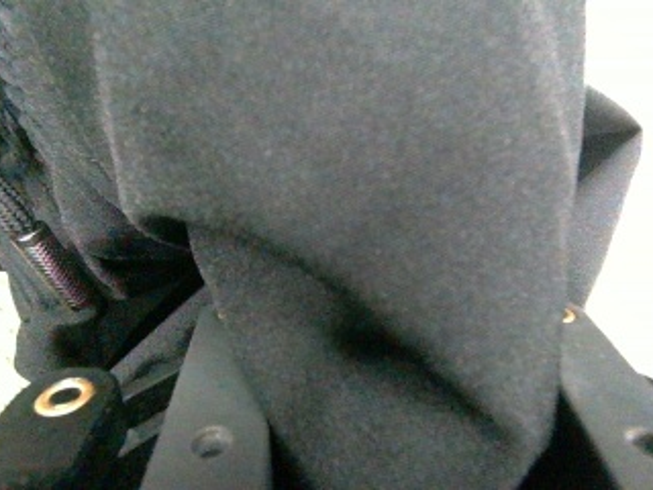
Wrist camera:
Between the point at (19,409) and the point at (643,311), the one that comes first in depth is the point at (19,409).
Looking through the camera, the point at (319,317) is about 2.4 inches away.
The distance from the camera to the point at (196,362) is 2.8 inches.
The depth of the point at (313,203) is 2.2 inches.
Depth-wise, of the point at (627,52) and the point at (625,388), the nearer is the point at (625,388).
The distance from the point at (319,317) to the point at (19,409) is 1.7 inches.
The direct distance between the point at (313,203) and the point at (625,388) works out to 2.1 inches.
